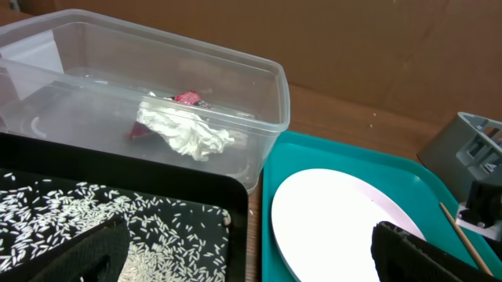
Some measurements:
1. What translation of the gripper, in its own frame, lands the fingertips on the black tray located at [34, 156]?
0.213 m left / 0.050 m down / 0.144 m forward
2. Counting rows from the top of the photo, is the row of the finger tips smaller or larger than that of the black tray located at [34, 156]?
larger
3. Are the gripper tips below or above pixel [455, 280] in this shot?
above
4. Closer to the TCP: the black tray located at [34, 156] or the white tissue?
white tissue
